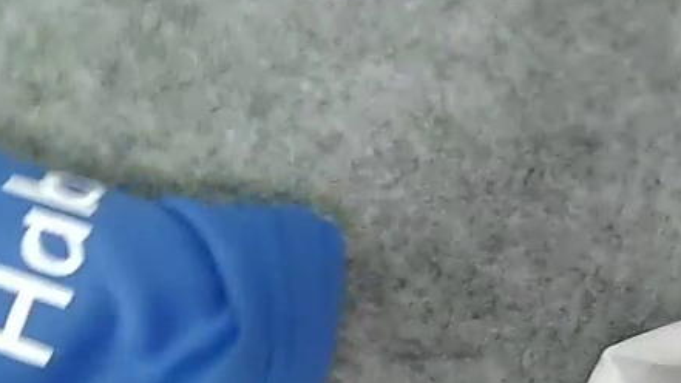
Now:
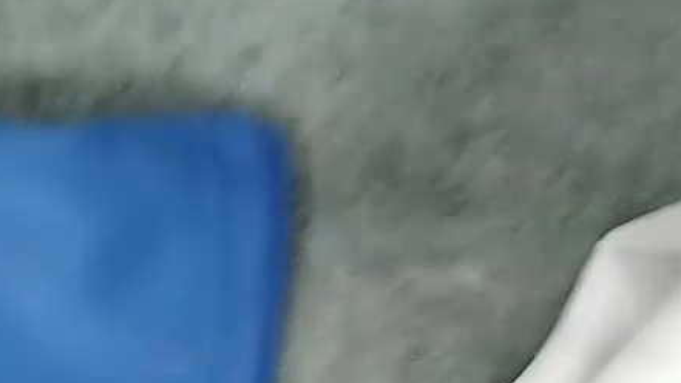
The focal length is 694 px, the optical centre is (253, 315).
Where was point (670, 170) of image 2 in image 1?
[663, 295]
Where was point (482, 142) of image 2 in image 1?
[511, 252]
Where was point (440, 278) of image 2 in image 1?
[464, 374]
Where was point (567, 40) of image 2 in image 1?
[586, 174]
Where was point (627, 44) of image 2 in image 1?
[633, 183]
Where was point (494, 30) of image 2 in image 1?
[529, 157]
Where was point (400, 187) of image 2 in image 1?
[437, 284]
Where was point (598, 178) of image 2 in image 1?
[605, 295]
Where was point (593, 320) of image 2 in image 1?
out of view
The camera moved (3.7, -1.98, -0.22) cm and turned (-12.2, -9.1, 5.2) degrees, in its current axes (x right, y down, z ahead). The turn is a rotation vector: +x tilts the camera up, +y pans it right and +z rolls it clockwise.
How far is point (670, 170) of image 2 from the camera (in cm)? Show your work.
In image 1: (663, 295)
Lens distortion: small
Without the rotation = (663, 295) rotated by (12.2, 9.1, -5.2) degrees = (838, 83)
Parallax in x = 838 − 670 = 168 px
Pixels from centre = 838 − 253 = 585 px
Depth = (focal length × move right − pixels from centre × move ahead) / parallax = (694 × 3.7 − 585 × (-0.22)) / 168 = (2567.8 − (-128.7)) / 168 = 2696.5 / 168 = 16.1 cm
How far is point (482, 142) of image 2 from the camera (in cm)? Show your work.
In image 1: (511, 252)
Lens distortion: small
Without the rotation = (511, 252) rotated by (12.2, 9.1, -5.2) degrees = (648, 54)
Parallax in x = 648 − 482 = 166 px
Pixels from centre = 648 − 253 = 395 px
Depth = (focal length × move right − pixels from centre × move ahead) / parallax = (694 × 3.7 − 395 × (-0.22)) / 166 = (2567.8 − (-86.9)) / 166 = 2654.7 / 166 = 16.0 cm
